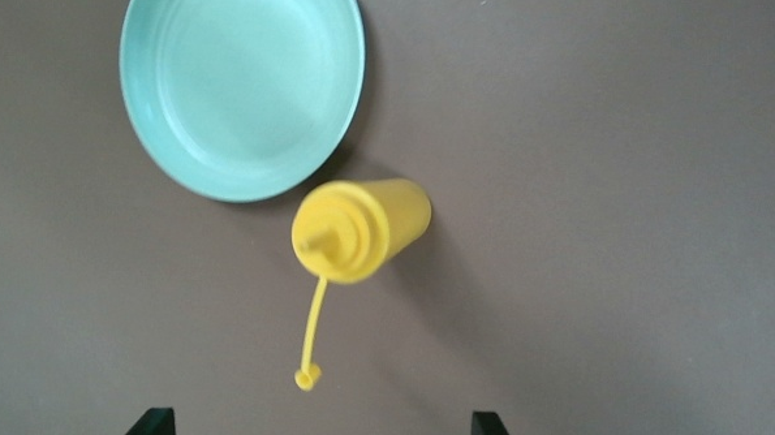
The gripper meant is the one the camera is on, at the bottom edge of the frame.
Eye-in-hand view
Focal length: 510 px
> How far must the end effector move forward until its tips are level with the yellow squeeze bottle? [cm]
~6 cm.
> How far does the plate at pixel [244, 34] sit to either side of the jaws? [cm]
8 cm to the left.
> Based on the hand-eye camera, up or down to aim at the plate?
Up.
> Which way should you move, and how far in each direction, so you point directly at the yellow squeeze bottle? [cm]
1 cm to the right, then 6 cm up.
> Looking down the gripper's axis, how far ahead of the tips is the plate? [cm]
~24 cm.
